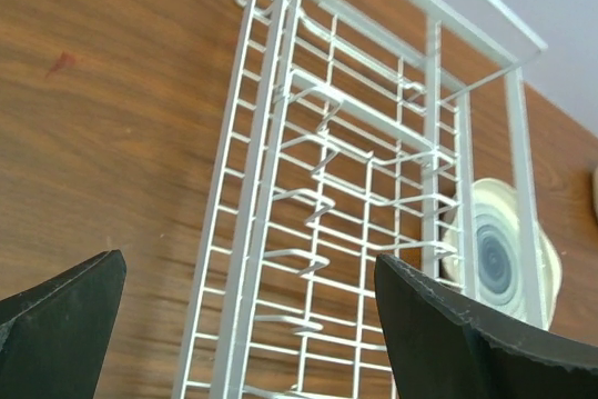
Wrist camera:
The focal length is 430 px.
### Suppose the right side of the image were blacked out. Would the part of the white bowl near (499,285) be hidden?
yes

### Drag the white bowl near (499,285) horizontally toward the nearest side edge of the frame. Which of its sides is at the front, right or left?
right

